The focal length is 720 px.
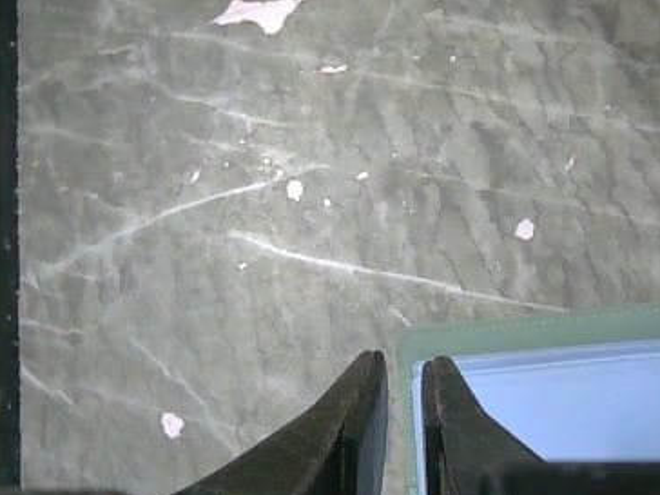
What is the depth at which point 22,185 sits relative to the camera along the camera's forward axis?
34.5 cm

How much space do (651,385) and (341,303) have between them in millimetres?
118

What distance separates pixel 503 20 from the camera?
27.8 cm

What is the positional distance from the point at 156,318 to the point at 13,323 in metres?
0.074

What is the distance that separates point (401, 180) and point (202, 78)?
10.4 cm

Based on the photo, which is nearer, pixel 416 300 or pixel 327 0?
pixel 416 300

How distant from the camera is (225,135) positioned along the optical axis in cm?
31.2

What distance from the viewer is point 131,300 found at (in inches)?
12.29

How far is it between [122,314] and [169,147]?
0.242 ft

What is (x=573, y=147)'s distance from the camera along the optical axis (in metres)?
0.258

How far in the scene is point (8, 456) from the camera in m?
0.324

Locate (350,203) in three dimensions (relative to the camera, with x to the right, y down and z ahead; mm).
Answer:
(9, -17, 285)

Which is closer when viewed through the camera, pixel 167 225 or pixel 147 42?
pixel 167 225

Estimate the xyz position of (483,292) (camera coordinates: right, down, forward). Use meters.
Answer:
(0.057, 0.017, 0.259)

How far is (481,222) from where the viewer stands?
265 millimetres

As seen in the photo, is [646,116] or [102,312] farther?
[102,312]

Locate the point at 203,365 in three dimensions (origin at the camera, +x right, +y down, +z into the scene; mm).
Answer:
(-50, 48, 294)

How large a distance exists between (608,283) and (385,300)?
8.3 cm

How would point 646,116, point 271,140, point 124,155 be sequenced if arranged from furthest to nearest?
point 124,155, point 271,140, point 646,116

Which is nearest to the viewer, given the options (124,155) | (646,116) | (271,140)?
(646,116)

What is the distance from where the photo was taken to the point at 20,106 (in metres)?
0.355

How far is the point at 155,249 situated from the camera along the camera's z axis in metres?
0.313

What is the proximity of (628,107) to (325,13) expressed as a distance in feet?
0.432
